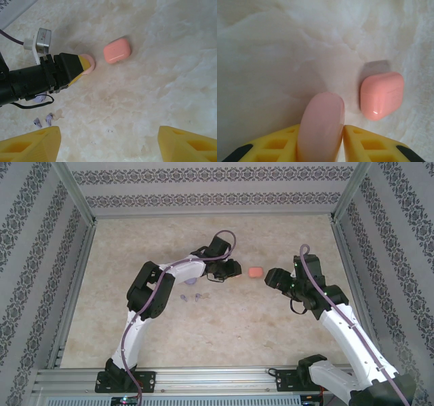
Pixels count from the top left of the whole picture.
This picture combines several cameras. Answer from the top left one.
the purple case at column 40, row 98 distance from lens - 38 cm
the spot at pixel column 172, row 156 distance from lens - 7 cm
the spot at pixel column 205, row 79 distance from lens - 22 cm
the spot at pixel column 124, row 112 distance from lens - 27 cm
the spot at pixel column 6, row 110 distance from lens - 49 cm
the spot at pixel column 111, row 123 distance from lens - 28 cm
